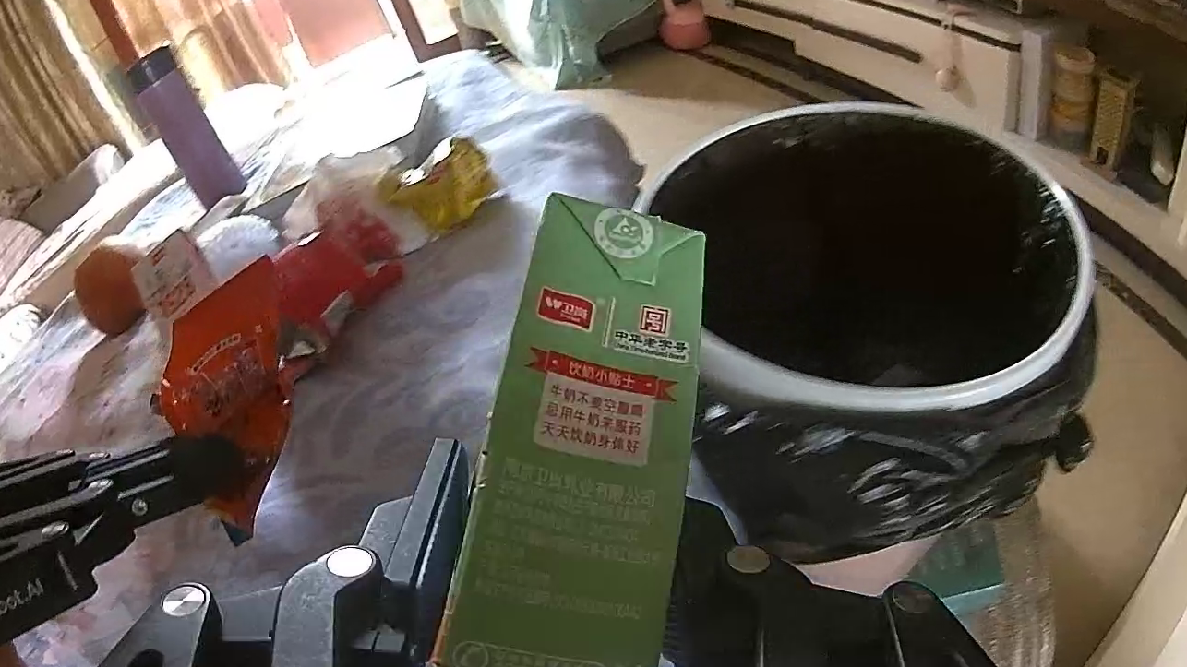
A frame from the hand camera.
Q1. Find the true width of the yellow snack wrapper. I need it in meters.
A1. 0.055 metres

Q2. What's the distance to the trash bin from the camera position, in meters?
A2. 0.265 metres

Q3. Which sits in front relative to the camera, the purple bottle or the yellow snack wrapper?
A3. the yellow snack wrapper

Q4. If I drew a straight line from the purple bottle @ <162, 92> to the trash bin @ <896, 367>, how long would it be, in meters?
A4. 0.671 metres

